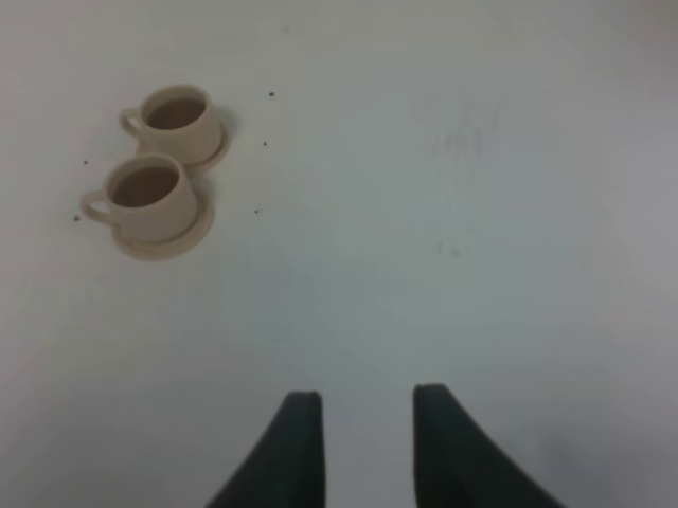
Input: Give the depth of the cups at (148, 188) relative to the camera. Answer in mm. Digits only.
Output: 460
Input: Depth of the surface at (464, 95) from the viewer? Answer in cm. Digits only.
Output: 52.5
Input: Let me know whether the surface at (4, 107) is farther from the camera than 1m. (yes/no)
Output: no
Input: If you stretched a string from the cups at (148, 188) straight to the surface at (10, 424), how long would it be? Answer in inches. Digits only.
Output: 6.9
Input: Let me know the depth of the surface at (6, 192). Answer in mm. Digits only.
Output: 492
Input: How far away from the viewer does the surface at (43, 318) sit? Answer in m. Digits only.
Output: 0.423
